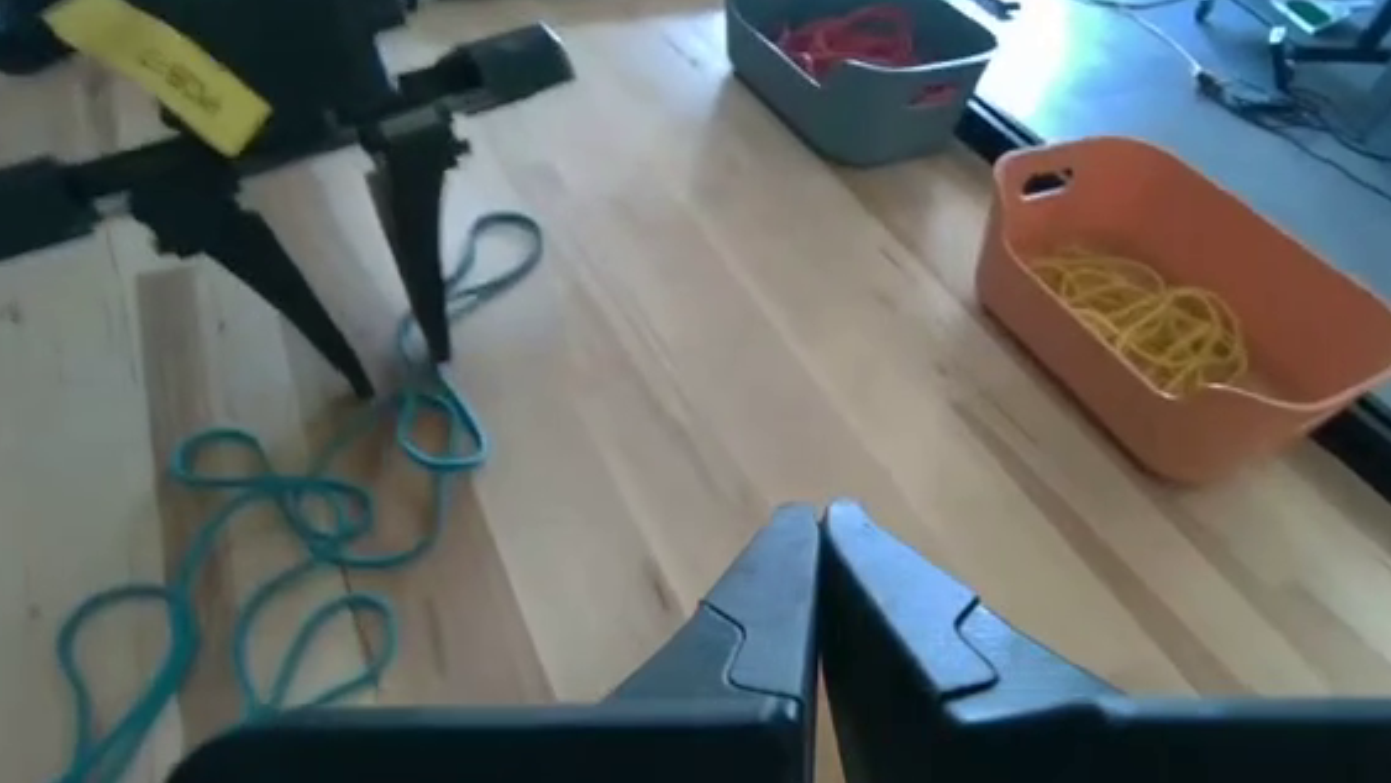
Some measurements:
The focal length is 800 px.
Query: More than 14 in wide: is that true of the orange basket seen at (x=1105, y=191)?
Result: No.
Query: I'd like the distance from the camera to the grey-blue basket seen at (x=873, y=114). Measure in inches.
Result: Approximately 15.6 in.
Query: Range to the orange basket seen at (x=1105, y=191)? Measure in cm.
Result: Approximately 37.4 cm.
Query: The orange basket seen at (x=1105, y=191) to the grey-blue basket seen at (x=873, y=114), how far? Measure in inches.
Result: Approximately 4.6 in.
